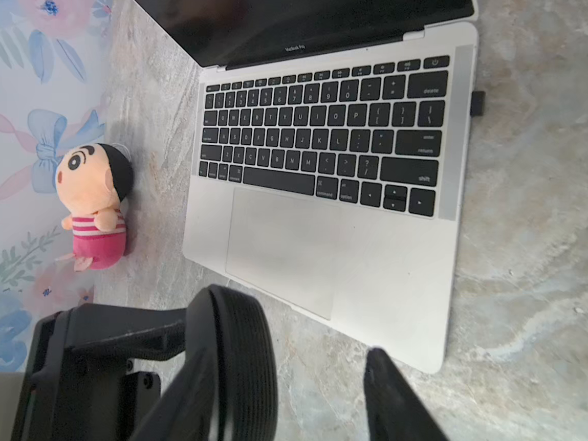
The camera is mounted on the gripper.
Query: Sweeping your eyes across this photo in one direction, from which side, right or left, should you start so that the tiny black wireless mouse receiver at pixel (x=478, y=104) is seen before the silver laptop at pixel (x=354, y=268)?
Result: right
Query: To stack the tiny black wireless mouse receiver at pixel (x=478, y=104) on top of the silver laptop at pixel (x=354, y=268), which way across the picture must the tiny black wireless mouse receiver at pixel (x=478, y=104) be moved, left or right?
Result: left
